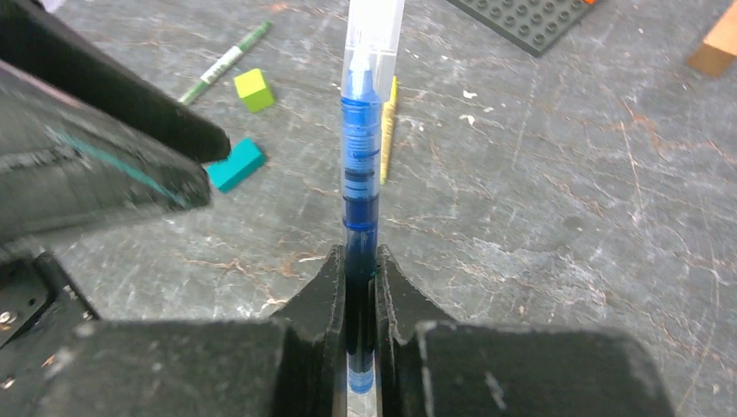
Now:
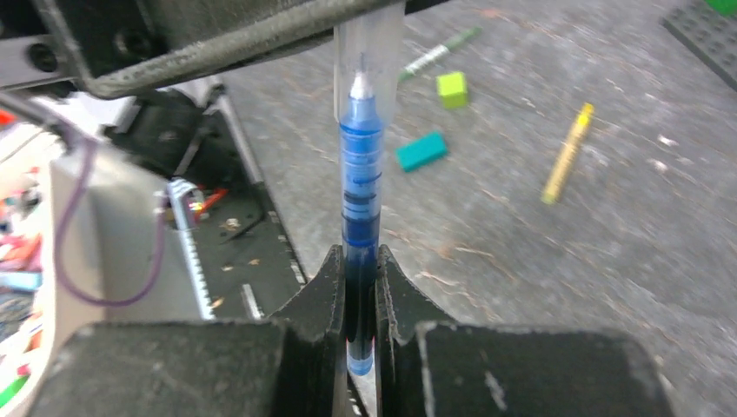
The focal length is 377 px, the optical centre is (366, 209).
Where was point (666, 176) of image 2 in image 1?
[478, 128]
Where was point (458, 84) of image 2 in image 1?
[258, 82]
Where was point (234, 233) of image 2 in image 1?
[11, 332]
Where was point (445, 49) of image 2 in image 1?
[239, 50]
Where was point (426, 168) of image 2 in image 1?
[246, 181]
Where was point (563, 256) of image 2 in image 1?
[409, 234]
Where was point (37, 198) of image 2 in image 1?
out of view
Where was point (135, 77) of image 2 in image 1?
moved
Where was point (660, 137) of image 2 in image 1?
[462, 93]
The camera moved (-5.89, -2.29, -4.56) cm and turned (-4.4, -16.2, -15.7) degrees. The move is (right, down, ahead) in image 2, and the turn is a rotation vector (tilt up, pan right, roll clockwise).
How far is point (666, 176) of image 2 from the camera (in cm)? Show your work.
Match in image 1: (478, 128)
Lens distortion: small
Corrected for the turn = (478, 128) rotated by (4.4, 16.2, 15.7) degrees = (637, 138)
Parallax in y = 138 − 176 = -38 px
Pixels from centre = 138 − 209 = -71 px
Depth = (focal length × move down − pixels from centre × move ahead) ÷ parallax = (377 × (-2.29) − (-71) × (-4.56)) ÷ (-38) = (-863.33 − 323.76) ÷ (-38) = -1187.09 ÷ (-38) = 31.2 cm
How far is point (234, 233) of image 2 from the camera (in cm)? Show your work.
Match in image 1: (11, 332)
Lens distortion: small
Corrected for the turn = (11, 332) rotated by (4.4, 16.2, 15.7) degrees = (164, 214)
Parallax in x = 164 − 234 = -70 px
Pixels from centre = 164 − 366 = -202 px
Depth = (focal length × move right − pixels from centre × move ahead) ÷ parallax = (377 × (-5.89) − (-202) × (-4.56)) ÷ (-70) = (-2220.53 − 921.12) ÷ (-70) = -3141.65 ÷ (-70) = 44.9 cm
